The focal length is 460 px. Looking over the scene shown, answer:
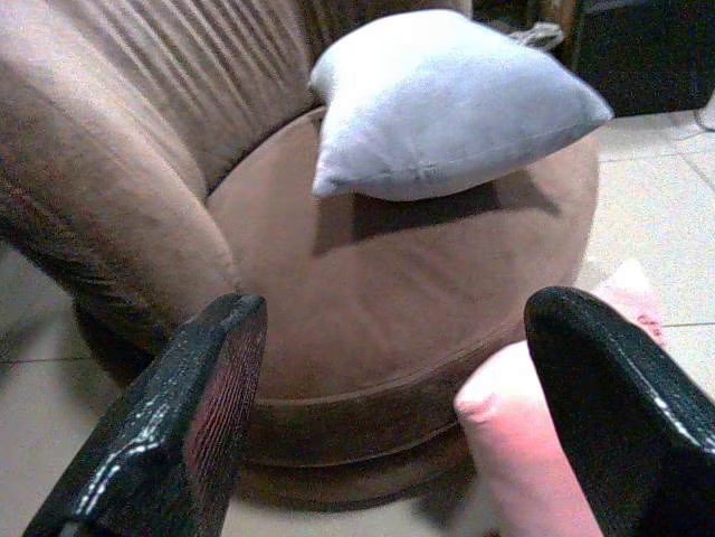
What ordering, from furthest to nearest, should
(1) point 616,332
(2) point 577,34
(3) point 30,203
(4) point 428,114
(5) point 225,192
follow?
(2) point 577,34, (5) point 225,192, (4) point 428,114, (3) point 30,203, (1) point 616,332

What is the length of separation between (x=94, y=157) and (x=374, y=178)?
239 mm

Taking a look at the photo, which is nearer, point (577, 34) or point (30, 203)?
point (30, 203)

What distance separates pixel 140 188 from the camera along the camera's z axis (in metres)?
0.380

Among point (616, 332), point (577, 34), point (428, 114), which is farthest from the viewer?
point (577, 34)

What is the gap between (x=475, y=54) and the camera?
44.8 cm

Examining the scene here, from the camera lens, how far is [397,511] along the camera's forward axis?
26.28 inches

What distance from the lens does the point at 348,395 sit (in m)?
0.436

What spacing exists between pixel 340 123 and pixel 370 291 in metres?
0.171

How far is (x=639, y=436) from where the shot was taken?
65mm

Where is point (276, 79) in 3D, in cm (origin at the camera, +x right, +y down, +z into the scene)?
(-14.1, -32.1, 77.4)

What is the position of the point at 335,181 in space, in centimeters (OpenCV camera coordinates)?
(-2.2, -8.3, 43.6)

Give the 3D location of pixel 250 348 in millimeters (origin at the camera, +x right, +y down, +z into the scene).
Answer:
(-22, 16, 93)

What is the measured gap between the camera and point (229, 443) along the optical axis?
77mm

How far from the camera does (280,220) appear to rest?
1.879 ft

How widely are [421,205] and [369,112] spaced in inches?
4.98

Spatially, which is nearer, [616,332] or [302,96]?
[616,332]

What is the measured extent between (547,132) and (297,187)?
1.065 ft

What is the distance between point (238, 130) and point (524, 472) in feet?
2.016

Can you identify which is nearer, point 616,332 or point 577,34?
point 616,332

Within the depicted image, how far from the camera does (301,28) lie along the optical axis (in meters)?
0.795

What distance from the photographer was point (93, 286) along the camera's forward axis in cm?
37.4
